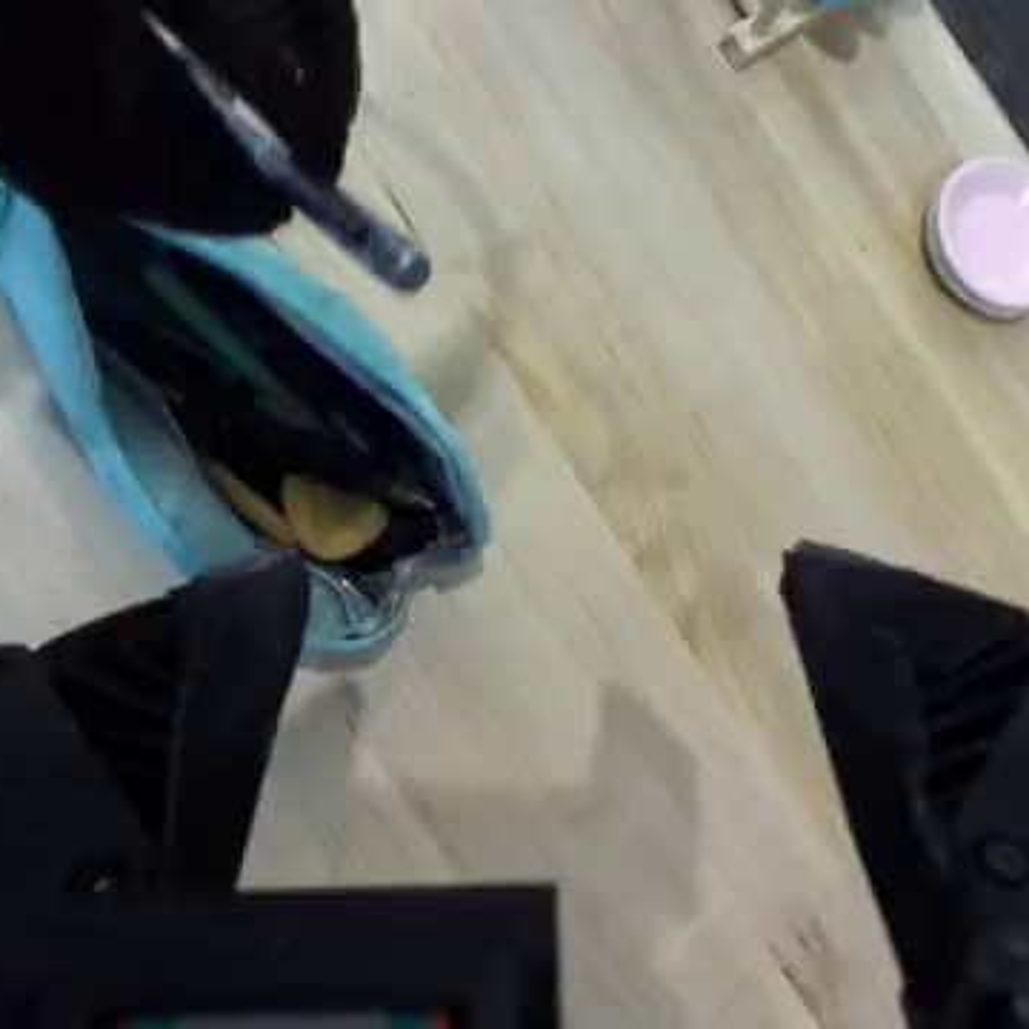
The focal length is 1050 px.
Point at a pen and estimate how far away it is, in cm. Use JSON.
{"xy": [310, 190], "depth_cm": 23.8}
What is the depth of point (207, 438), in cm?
39.6
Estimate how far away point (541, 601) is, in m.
0.449
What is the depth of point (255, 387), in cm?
39.5
